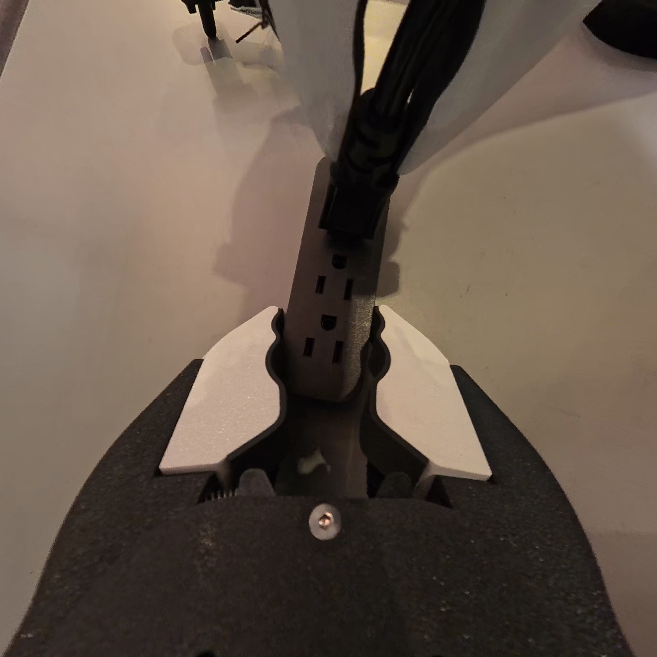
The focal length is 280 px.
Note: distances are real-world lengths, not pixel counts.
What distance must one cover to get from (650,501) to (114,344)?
27.6cm

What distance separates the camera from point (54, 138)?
163 millimetres

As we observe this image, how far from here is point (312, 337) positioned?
12.1 cm

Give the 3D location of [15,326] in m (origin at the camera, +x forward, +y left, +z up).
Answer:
(0.139, 0.158, 0.001)

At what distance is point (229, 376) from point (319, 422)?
6.5 centimetres

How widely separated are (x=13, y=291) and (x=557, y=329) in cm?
29.1

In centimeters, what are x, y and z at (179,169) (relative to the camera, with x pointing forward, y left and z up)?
(16.3, 8.8, 9.4)

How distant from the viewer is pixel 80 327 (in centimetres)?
14.1

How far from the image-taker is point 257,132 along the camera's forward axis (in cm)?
17.0

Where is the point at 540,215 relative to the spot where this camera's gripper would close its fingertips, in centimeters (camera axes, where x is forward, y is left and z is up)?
(2.3, -12.9, 6.0)

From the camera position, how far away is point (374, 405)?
77mm

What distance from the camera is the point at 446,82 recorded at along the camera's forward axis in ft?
0.205

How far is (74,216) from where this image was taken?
153 millimetres

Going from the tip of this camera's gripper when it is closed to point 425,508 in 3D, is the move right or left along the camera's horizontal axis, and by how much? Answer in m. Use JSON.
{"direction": "right", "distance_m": 0.019}

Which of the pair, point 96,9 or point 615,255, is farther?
point 96,9

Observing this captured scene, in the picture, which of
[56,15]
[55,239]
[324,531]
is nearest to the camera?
[324,531]

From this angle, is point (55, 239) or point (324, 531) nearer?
point (324, 531)

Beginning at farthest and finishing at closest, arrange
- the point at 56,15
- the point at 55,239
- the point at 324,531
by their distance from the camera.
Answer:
the point at 56,15
the point at 55,239
the point at 324,531

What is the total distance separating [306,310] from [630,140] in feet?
0.800

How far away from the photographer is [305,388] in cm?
11.7

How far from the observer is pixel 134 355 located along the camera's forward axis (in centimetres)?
13.9

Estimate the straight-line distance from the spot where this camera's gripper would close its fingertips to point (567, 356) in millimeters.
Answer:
132

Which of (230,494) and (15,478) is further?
(15,478)

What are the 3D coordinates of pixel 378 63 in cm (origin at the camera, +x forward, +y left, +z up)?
(18.5, -3.4, 17.8)

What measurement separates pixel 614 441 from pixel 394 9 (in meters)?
0.306

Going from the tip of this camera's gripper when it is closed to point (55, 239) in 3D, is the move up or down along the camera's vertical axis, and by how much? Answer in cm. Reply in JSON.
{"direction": "up", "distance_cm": 4.0}

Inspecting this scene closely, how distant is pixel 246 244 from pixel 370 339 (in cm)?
8.8
